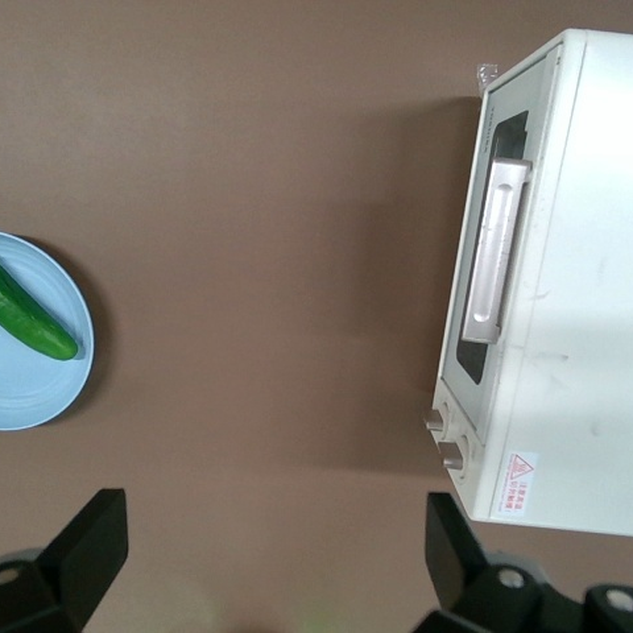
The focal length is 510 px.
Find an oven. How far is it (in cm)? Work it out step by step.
Location: (629, 264)
Edge pixels: (573, 530), (621, 35)
Apparent size = √((621 - 573)² + (530 - 35)²) = 497 px
True size ≈ 35.5 cm
Depth = focal length · true size / apparent size = 510 · 35.5 / 497 = 36.4 cm
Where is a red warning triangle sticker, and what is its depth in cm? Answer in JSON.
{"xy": [520, 467], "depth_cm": 38.5}
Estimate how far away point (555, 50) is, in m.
0.332
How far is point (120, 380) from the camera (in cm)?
58.8
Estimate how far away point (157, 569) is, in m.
0.645
